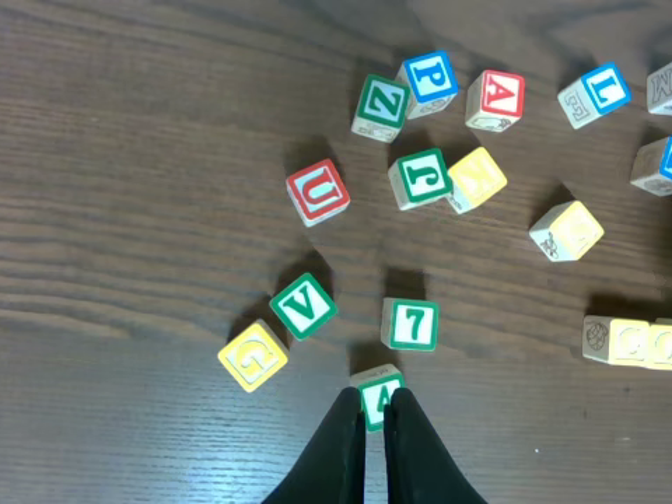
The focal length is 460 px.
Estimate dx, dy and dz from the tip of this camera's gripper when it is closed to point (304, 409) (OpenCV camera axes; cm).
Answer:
(-2.7, 6.9, 20.5)

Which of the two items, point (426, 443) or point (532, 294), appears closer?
point (426, 443)

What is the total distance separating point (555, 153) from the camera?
12.79 inches

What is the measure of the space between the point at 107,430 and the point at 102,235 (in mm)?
120

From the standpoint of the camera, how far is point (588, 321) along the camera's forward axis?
31.2cm

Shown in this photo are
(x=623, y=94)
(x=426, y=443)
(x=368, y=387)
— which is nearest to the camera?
(x=426, y=443)

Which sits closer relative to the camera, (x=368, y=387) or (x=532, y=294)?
(x=368, y=387)

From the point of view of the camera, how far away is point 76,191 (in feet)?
0.975

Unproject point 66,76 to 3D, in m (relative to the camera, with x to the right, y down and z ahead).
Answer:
(-0.171, -0.112, 0.301)

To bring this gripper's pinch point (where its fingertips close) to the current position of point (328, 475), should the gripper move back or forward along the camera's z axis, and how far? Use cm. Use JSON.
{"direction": "back", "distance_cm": 3.1}

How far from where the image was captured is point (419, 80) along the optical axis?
0.288 metres

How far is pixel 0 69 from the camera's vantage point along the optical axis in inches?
11.75

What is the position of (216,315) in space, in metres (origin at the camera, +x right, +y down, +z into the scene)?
(-0.076, 0.041, 0.299)

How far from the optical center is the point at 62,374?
0.290 m

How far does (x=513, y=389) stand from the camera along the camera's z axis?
0.312 meters

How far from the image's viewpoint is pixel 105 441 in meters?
0.289

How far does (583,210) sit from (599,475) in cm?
19.3

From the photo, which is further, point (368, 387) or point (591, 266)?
point (591, 266)

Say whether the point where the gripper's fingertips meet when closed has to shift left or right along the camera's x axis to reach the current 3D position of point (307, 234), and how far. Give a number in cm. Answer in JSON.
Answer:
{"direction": "left", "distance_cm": 2.5}

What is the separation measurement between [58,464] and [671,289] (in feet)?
1.435

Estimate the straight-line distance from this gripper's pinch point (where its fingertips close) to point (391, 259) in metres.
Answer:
0.219

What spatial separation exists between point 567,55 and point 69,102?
0.350 m

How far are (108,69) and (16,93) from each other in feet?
0.186

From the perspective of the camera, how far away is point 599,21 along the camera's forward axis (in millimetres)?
335

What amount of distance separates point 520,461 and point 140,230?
0.985 ft

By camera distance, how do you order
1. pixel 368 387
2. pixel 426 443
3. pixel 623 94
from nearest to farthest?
pixel 426 443 → pixel 368 387 → pixel 623 94

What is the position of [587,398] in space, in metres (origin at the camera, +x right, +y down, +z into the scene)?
(0.183, 0.107, 0.316)
